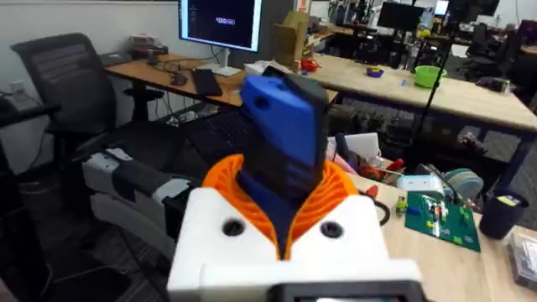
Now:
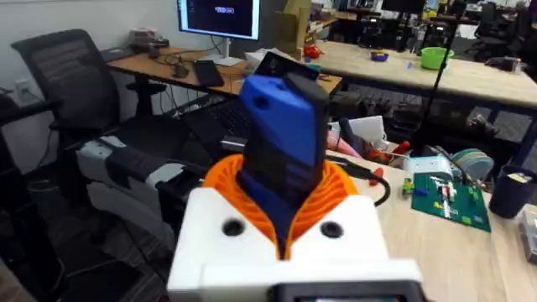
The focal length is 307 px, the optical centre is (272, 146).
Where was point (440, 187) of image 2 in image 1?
[432, 206]
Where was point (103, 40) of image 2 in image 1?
[103, 45]
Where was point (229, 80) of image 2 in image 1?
[227, 90]
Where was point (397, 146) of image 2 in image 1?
[391, 163]
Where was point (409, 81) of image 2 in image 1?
[403, 98]
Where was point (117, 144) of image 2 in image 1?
[123, 157]
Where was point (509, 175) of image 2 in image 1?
[499, 198]
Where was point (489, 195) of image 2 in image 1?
[479, 215]
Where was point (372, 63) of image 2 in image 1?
[368, 78]
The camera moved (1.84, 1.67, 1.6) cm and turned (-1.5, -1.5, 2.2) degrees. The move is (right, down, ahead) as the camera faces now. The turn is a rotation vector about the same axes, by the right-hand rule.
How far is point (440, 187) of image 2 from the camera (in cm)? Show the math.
Same point in image 1: (432, 206)
Lens distortion: small
With the camera's turn undone = (432, 206) rotated by (1.5, 1.5, -2.2) degrees = (444, 192)
Disparity in y = 192 - 187 = 5 px, too small to triangulate
Estimated depth ≈ 77.2 cm
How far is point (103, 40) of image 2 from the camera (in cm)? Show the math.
Same point in image 1: (103, 45)
Lens distortion: small
With the camera's turn undone = (103, 45) rotated by (1.5, 1.5, -2.2) degrees = (108, 44)
Disparity in x = 108 - 103 = 5 px, too small to triangulate
Estimated depth ≈ 218.2 cm
